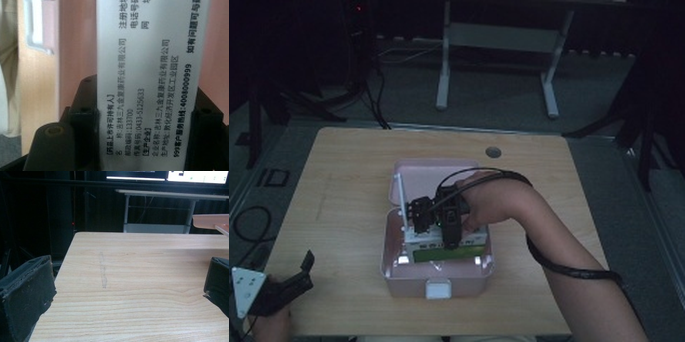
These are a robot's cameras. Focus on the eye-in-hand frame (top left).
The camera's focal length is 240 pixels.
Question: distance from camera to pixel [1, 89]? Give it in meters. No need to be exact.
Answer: I'd estimate 0.33 meters.

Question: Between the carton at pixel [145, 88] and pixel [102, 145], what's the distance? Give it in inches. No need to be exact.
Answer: approx 1 inch

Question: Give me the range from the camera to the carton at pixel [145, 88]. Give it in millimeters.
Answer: About 70 millimeters.

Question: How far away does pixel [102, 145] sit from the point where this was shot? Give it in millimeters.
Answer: 78 millimeters, roughly.

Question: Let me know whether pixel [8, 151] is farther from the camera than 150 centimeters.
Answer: no

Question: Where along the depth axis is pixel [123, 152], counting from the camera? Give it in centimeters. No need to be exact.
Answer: I'd estimate 8 centimeters.

